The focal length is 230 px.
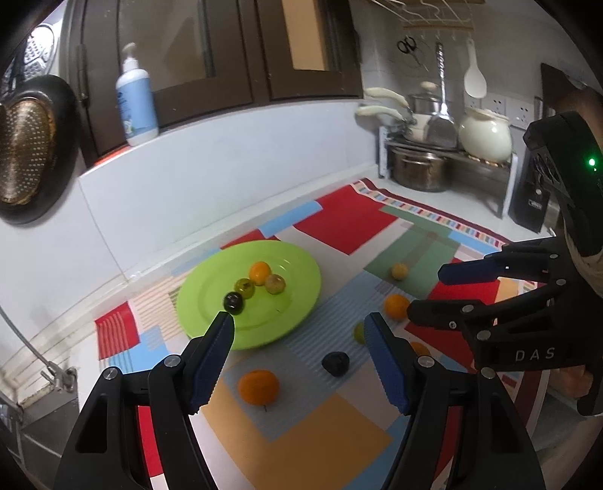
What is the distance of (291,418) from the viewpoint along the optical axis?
0.606 feet

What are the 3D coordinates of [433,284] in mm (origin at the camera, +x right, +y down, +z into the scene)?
(198, 43, 297)

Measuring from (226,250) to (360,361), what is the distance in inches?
11.50

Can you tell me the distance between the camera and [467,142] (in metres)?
0.405

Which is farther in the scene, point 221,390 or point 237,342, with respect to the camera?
point 237,342

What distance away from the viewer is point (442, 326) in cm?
11.5

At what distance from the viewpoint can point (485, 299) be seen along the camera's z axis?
252 mm

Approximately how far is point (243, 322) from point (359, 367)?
15.4 cm

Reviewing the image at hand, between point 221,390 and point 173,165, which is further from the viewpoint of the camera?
point 173,165

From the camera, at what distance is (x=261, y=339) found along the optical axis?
9.79 inches

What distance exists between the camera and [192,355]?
3.04 inches

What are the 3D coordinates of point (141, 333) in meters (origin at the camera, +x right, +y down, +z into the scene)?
(-0.244, 0.120, 0.284)

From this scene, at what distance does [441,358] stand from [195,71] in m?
0.613

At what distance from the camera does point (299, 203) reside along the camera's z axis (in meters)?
0.505

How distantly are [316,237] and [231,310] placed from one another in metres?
0.218

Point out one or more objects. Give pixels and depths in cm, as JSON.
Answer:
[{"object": "dark fruit", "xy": [335, 363], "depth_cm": 21.0}]

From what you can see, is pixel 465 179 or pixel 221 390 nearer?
pixel 221 390

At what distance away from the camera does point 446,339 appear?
0.224m
